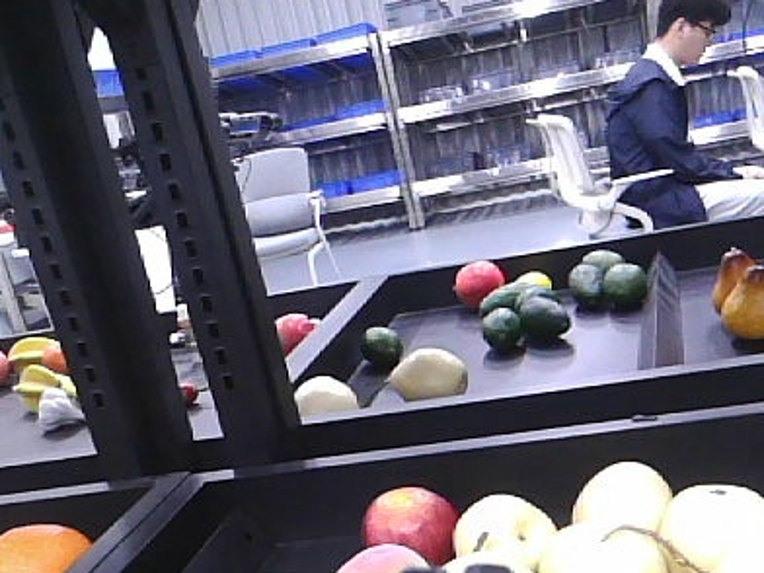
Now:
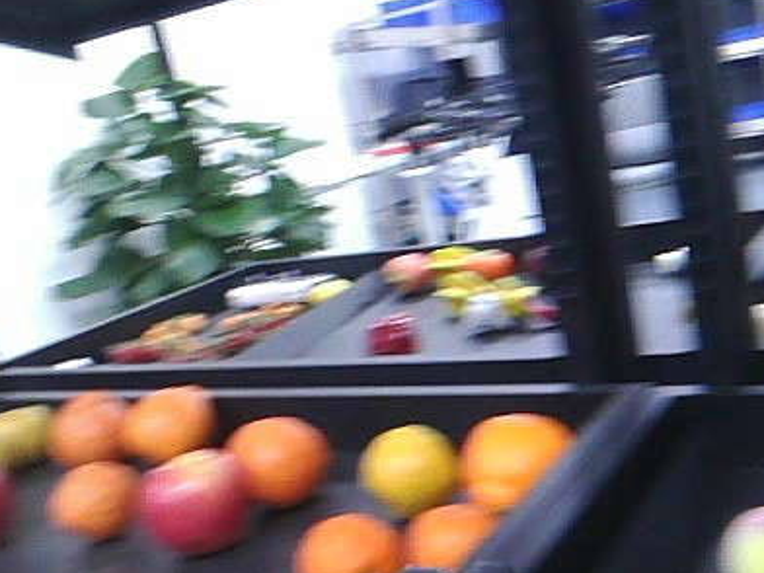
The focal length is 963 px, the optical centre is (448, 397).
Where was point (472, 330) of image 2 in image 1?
[46, 426]
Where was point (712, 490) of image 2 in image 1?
[243, 572]
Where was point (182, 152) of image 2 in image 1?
out of view
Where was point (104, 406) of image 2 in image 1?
out of view
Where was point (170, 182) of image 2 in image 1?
out of view
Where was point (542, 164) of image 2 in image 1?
[43, 262]
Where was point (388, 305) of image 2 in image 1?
out of view
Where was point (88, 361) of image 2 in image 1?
out of view
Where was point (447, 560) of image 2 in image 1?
out of view
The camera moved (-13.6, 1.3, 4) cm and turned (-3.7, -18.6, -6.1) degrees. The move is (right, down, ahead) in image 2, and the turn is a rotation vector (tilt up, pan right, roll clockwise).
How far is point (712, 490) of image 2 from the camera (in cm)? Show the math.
Same point in image 1: (243, 572)
Lens distortion: small
With the camera's turn undone = (243, 572) rotated by (3.7, 18.6, 6.1) degrees = (545, 500)
Disparity in x = 545 - 712 = -167 px
Pixels from centre = 545 - 448 = 97 px
Depth = (focal length × move right - pixels from centre × move ahead) / disparity = (963 × (-13.6) - 97 × 4) / (-167) = (-13096.8 - 388) / (-167) = -13484.8 / (-167) = 80.7 cm
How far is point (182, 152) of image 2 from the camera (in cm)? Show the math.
Same point in image 1: out of view, so can't triangulate
Estimated depth ≈ 297.7 cm
